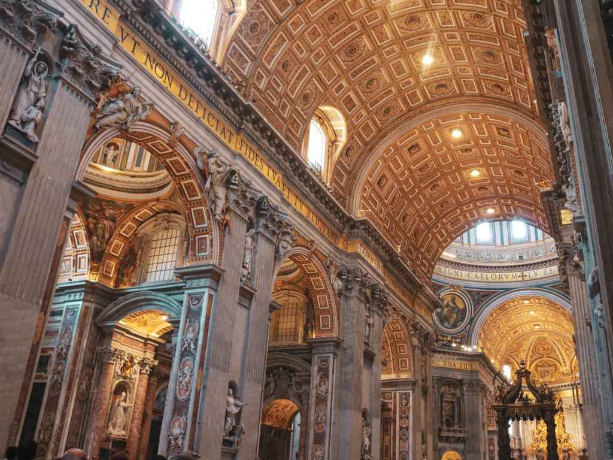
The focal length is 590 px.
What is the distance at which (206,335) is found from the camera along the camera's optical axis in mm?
11508

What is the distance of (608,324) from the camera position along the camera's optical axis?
4906 mm

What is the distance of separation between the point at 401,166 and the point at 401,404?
8.63 m

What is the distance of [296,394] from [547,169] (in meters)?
11.1

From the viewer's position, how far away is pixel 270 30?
47.8ft

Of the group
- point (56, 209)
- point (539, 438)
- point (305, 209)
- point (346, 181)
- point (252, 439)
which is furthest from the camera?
point (539, 438)

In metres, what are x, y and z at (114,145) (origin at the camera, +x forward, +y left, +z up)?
(15.89, 5.15, 2.28)

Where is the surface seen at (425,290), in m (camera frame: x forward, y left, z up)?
(24.14, -4.85, -2.46)

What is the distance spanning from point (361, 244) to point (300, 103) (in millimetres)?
4953

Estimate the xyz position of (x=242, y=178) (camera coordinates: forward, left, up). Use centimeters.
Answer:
(1304, 142, 113)

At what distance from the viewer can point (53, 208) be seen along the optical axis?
27.2 ft

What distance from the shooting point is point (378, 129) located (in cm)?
1977

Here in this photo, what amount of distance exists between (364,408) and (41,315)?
11555mm

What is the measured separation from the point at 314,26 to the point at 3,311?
11.1m

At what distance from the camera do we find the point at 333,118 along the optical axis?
18.5m

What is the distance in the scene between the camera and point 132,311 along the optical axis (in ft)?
45.9

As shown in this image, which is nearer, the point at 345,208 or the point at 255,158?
the point at 255,158

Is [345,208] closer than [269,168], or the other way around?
[269,168]

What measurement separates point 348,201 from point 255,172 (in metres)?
6.06

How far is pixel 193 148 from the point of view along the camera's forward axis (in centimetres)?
1187

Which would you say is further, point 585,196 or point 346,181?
point 346,181

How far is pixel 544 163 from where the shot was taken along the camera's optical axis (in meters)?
19.6

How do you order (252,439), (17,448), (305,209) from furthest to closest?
(305,209), (252,439), (17,448)
